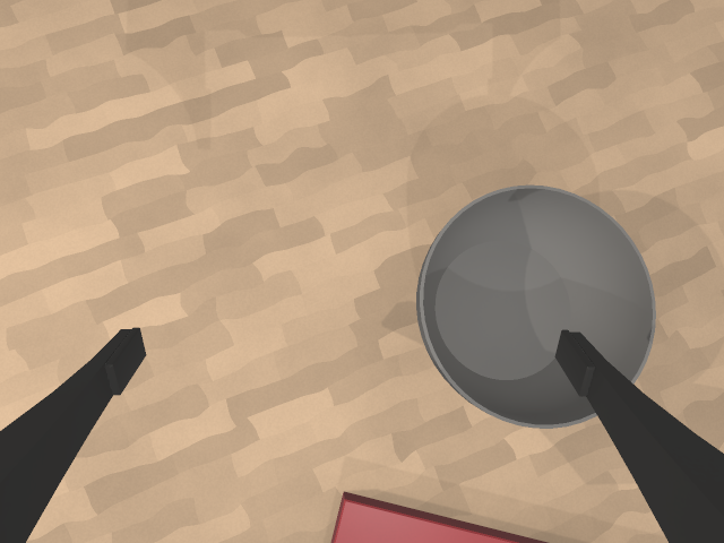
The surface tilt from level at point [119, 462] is 0 degrees.
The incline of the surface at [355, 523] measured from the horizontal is 0 degrees.
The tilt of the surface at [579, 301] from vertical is 36 degrees.
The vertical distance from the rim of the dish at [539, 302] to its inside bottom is 3.1 cm.
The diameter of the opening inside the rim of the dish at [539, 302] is 7.5 cm.
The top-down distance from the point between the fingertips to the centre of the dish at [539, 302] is 6.2 cm.
